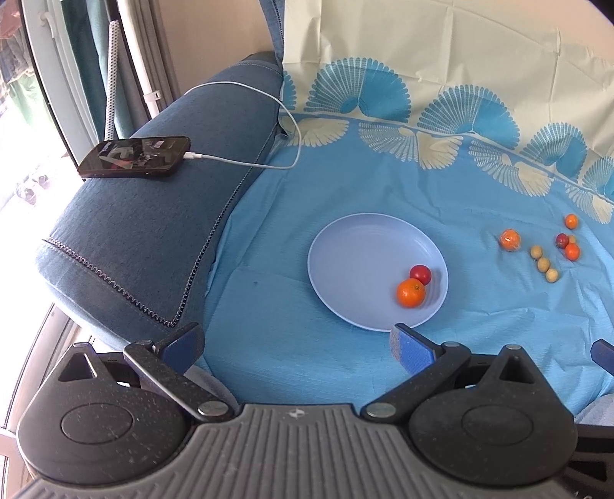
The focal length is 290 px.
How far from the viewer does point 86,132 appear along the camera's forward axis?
29.72 inches

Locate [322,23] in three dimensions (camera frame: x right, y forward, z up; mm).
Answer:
(51, 485, 529)

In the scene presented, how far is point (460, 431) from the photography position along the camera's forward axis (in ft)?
0.15

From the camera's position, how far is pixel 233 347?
32.8 centimetres

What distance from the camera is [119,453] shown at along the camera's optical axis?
0.126 feet

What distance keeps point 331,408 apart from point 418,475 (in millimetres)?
27

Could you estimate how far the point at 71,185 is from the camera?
818mm

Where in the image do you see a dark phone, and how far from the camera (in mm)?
[134, 157], 304 mm

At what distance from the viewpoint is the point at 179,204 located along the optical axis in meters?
0.32

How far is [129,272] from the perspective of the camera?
0.826ft

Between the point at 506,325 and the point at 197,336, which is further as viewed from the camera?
the point at 506,325

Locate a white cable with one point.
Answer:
(246, 163)

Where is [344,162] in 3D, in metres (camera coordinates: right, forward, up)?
(0.091, 0.553, 0.191)

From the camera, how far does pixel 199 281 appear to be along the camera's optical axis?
36.2 cm

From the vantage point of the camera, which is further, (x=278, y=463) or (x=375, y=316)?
(x=375, y=316)

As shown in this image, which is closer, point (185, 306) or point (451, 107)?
point (185, 306)

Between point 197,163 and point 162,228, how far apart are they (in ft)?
0.36

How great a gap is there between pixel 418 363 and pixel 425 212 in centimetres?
41.4

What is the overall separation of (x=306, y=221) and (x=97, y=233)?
1.005ft
